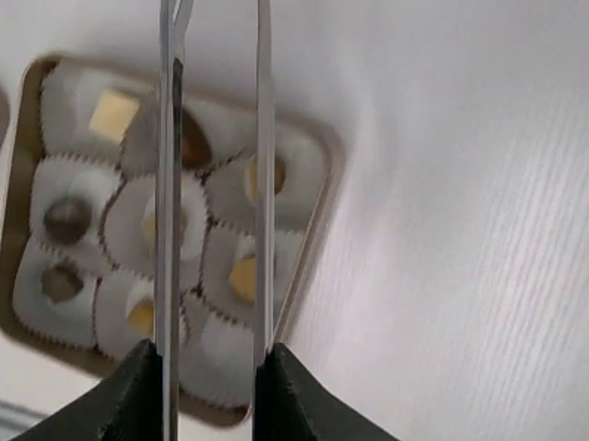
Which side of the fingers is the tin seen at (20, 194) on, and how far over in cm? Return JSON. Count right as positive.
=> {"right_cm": -12.7}
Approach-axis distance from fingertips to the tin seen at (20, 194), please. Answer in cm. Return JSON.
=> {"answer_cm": 19.8}
